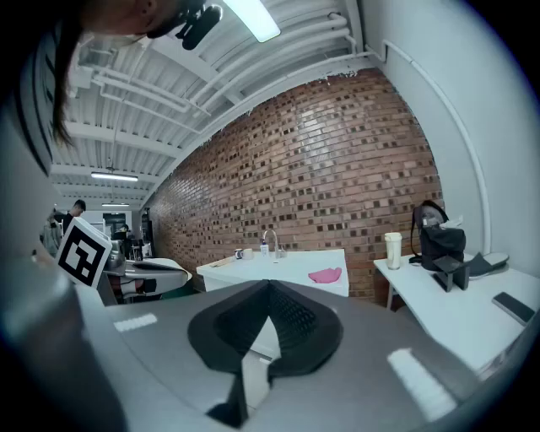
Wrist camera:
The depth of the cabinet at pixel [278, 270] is 77 cm.
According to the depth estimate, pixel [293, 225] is 104 cm from the camera.
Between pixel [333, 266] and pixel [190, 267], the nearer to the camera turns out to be pixel [333, 266].
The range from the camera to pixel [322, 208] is 93 cm.
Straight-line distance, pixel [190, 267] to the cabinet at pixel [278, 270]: 180 cm.
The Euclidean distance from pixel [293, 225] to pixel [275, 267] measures 38 cm.
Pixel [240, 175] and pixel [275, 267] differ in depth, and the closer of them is pixel [275, 267].
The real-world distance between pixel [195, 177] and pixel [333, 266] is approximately 206 cm.
